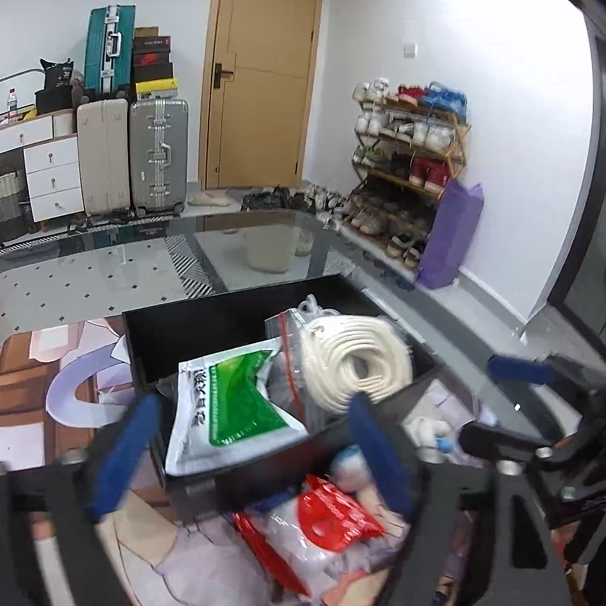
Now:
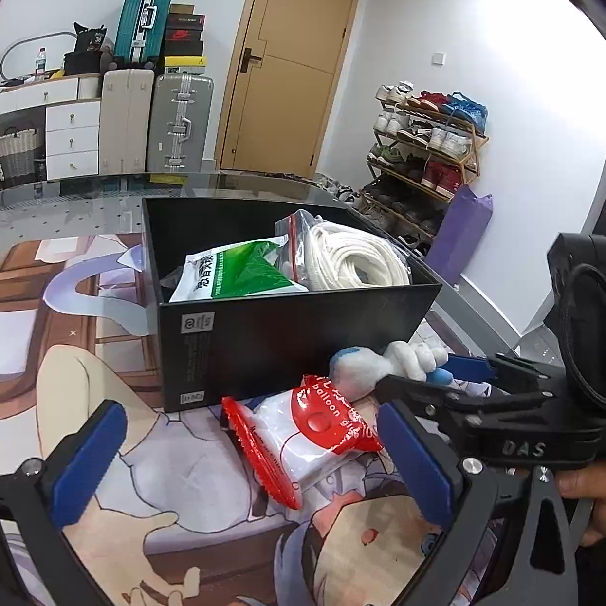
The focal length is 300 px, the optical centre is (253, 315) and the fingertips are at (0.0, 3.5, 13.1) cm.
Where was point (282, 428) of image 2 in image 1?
[289, 539]
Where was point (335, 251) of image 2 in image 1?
[330, 352]
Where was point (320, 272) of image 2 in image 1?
[314, 382]
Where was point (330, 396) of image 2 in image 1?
[332, 500]
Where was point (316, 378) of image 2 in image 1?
[318, 482]
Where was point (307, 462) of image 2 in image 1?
[314, 561]
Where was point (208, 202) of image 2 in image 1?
[192, 301]
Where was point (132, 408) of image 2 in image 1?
[152, 523]
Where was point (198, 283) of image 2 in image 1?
[194, 416]
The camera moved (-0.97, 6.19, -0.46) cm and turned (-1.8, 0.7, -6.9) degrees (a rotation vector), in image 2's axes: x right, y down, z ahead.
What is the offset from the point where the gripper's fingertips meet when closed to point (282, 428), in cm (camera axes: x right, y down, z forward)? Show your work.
In image 1: (289, 539)
Lens distortion: too large to triangulate
Depth ≈ 13.2 cm
Right of the camera ≈ 1.3 cm
Down from the camera ≈ 5.3 cm
From the fingertips = (right, down, depth) - fingertips = (1.3, 5.3, 13.2) - (0.0, 3.5, 13.1) = (1.3, 1.8, 0.1) cm
Between the fingers? maybe
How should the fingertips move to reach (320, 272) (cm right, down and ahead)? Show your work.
In image 1: (314, 382)
Lens distortion: small
Without the rotation = (314, 382) rotated by (1.8, -0.7, 6.9) degrees = (302, 379)
Parallax in y = 379 - 272 = 107 px
Pixels from centre = 379 - 315 = 64 px
Depth = (focal length × move down - pixels from centre × move ahead) / parallax = (300 × 6.19 - 64 × (-0.46)) / 107 = (1857 - (-29.44)) / 107 = 1886.44 / 107 = 17.6 cm
Right of the camera = (x - centre x) × depth / focal length = (320 - 253) × 17.6 / 300 = 3.9 cm
Down from the camera = (y - centre y) × depth / focal length = (272 - 315) × 17.6 / 300 = -2.5 cm
From the fingertips = (right, down, depth) - fingertips = (3.9, -2.5, 17.6) - (0.0, 3.5, 13.1) = (3.9, -6.0, 4.5) cm
Between the fingers? no
